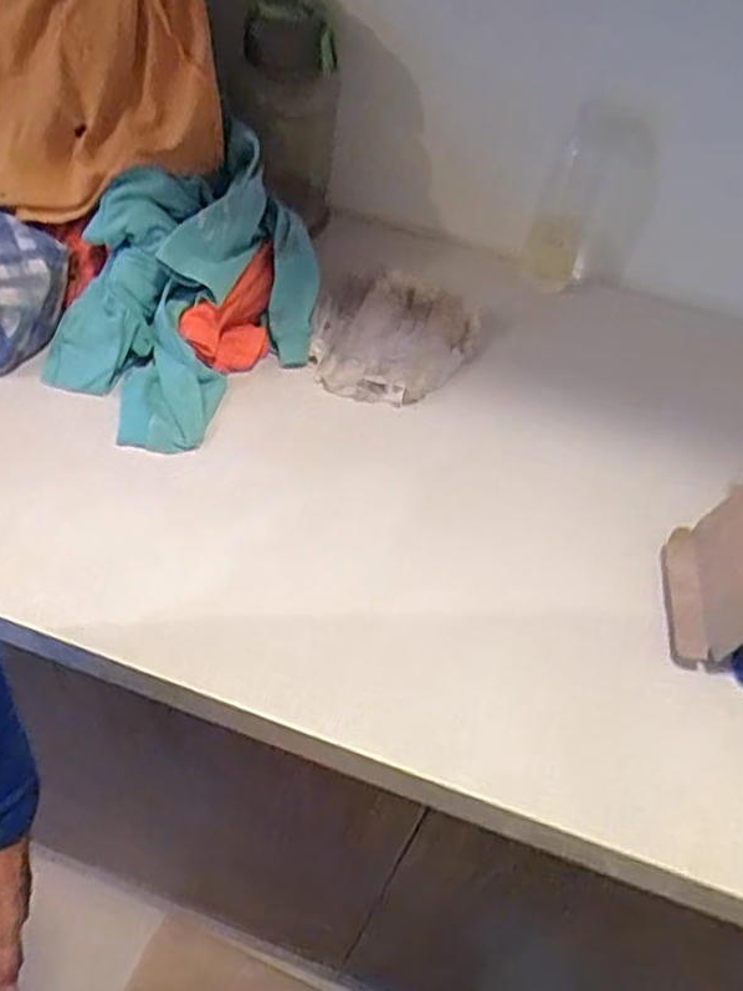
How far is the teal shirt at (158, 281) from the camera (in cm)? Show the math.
Opposite edges: (58, 389), (290, 208)
Real size ≈ 26.0 cm
Size in pixels = √((290 − 58)² + (389 − 208)²) = 294 px
Focal length ≈ 790 px
Distance from the camera = focal length × real size ÷ size in pixels = 790 × 26.0 ÷ 294 = 69.9 cm
